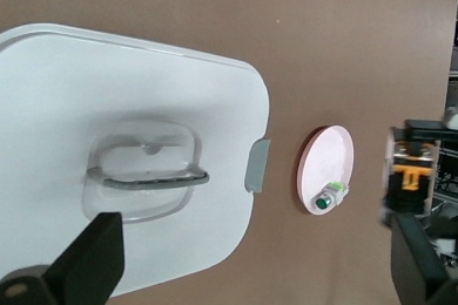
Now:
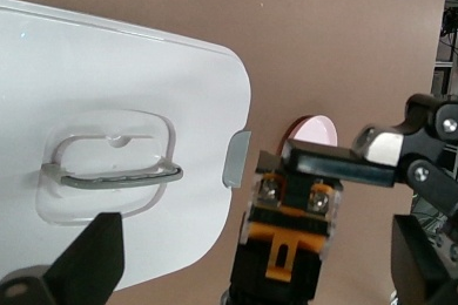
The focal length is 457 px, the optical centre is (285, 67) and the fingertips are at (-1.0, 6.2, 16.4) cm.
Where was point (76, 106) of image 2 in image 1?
[115, 117]
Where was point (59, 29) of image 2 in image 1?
[98, 50]
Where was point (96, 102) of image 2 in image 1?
[131, 113]
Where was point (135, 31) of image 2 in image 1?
[163, 49]
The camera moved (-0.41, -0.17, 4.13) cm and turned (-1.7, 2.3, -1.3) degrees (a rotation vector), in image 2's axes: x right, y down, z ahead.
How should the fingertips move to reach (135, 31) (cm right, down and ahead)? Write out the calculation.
Same point in image 1: (163, 49)
Lens distortion: small
Corrected for the turn = (163, 49) rotated by (1.7, -2.3, 1.3) degrees = (143, 32)
Parallax in x = 143 - 135 = 8 px, too small to triangulate
Estimated depth ≈ 37.6 cm
Right of the camera = (x - centre x) * depth / focal length = (135 - 285) * 37.6 / 457 = -12.3 cm
Down from the camera = (y - centre y) * depth / focal length = (31 - 67) * 37.6 / 457 = -3.0 cm
From the fingertips = (right, down, depth) - fingertips = (-12.3, -3.0, 37.6) - (-1.0, 6.2, 16.4) = (-11.3, -9.2, 21.2) cm
Is that point where the fingertips would close? no
